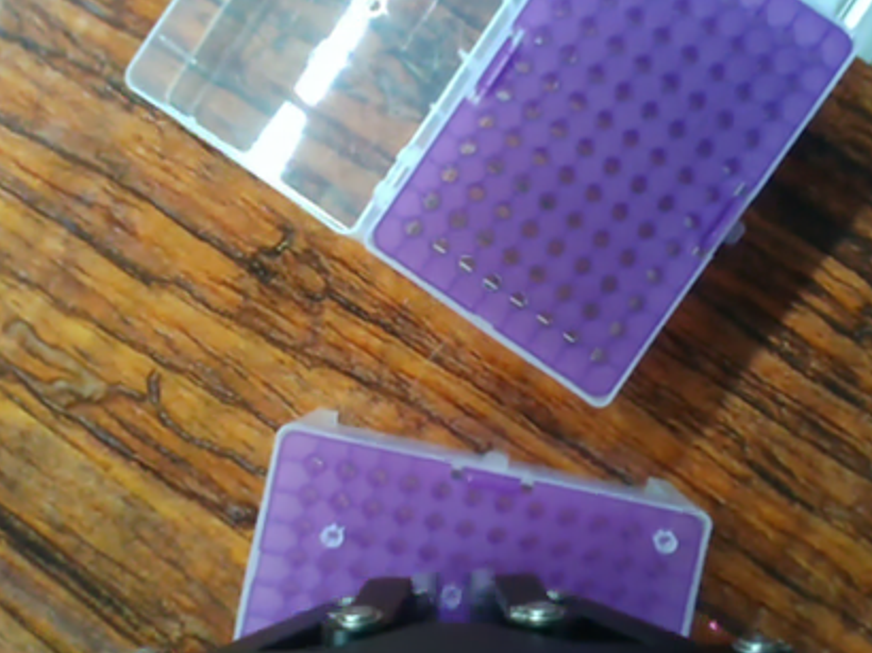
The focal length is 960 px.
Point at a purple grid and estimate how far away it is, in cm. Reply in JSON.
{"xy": [585, 181], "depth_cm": 26.2}
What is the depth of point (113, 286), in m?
0.310
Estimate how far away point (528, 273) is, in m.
0.264
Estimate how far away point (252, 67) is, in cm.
30.3
